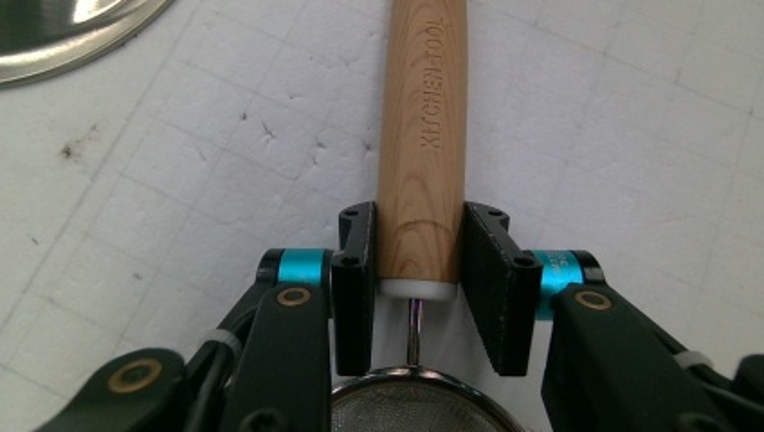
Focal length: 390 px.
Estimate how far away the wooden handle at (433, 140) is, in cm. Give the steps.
Physical span ≈ 1.9 cm
Endpoints: (382, 137), (463, 142)
Apparent span = √((463 − 382)² + (142 − 137)²) = 81 px
Depth = focal length × physical span ÷ apparent span = 390 × 1.9 ÷ 81 = 9.1 cm
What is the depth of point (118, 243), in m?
0.112
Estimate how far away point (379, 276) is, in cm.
8.8
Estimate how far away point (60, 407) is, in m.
0.104
